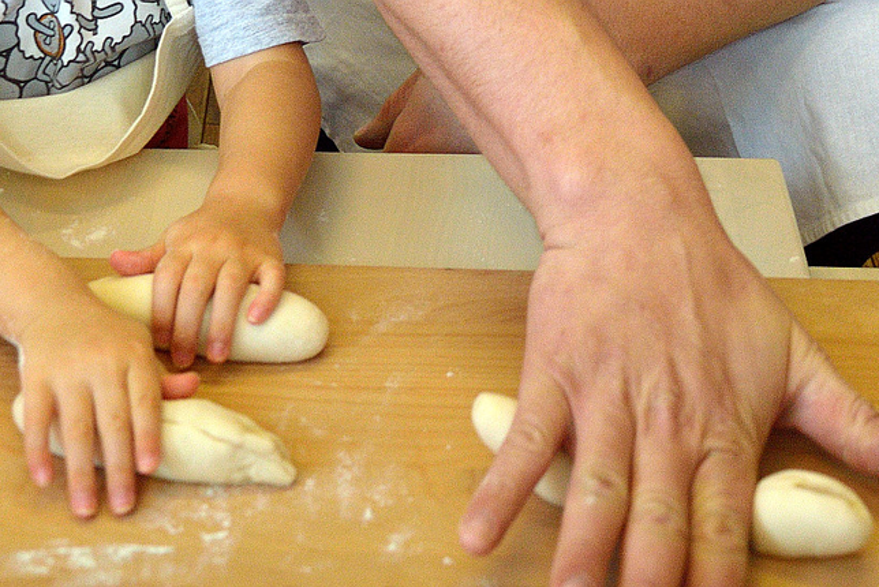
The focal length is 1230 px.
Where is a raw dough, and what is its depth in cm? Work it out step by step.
Pixel: (775, 497)
Opposite edges: (475, 426), (871, 533)
Apparent size = sqrt((871 - 475)**2 + (533 - 426)**2) = 410 px
Physical size ~ 16.5 cm
Depth = focal length * physical size / apparent size = 1230 * 16.5 / 410 = 49.5 cm
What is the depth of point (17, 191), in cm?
69.7
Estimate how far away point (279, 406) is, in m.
0.554
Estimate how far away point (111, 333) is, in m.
0.530
